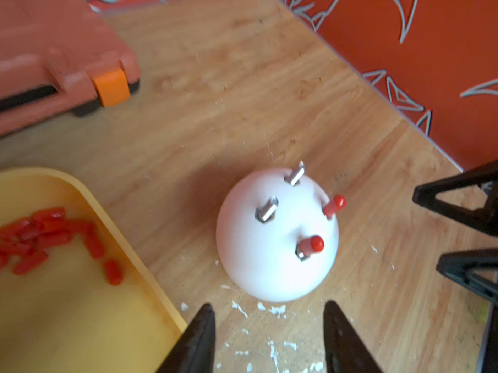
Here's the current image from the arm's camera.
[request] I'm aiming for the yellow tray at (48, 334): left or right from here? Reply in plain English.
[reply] From what I can see, left.
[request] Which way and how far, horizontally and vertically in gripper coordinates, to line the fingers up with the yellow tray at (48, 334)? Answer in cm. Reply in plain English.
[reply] The gripper should go 18.3 centimeters left and 11.1 centimeters down.
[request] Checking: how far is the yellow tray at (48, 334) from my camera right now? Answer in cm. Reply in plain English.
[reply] I'd say 20.0 centimeters.
